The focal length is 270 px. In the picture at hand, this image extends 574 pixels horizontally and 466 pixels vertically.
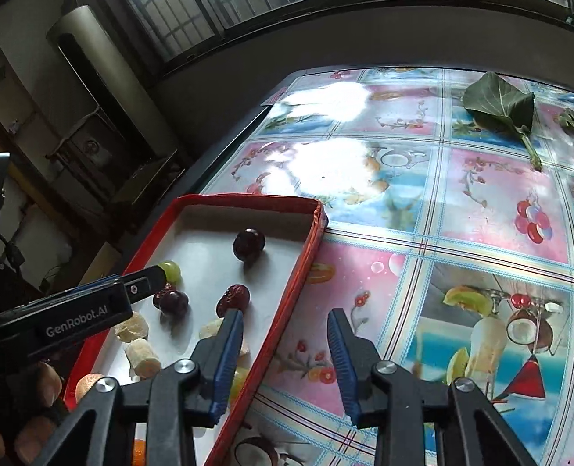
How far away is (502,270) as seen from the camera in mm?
152

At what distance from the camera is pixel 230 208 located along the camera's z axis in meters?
0.289

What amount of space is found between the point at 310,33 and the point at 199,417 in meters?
1.352

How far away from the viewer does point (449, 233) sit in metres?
0.190

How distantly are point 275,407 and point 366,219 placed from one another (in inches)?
6.68

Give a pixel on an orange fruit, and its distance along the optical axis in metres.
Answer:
(138, 456), 0.110 metres

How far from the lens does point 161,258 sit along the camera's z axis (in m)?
0.300

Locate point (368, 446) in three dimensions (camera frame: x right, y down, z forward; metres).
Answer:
(0.050, 0.127, 0.119)

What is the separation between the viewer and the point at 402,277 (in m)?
0.184

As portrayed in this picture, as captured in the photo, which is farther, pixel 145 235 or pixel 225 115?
pixel 225 115

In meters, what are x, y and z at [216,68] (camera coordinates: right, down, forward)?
(-0.404, -0.967, 1.328)

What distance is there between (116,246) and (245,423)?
174.8 centimetres

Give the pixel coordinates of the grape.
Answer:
[170,269]

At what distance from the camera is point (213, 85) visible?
1.421 meters

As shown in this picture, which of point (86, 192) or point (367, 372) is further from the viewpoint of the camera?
point (86, 192)

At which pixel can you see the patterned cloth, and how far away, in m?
(484, 232), 0.176 m

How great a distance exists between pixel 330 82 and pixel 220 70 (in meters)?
1.206

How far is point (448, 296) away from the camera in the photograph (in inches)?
6.31

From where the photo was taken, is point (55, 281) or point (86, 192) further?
point (55, 281)

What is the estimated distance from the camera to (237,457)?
0.136m
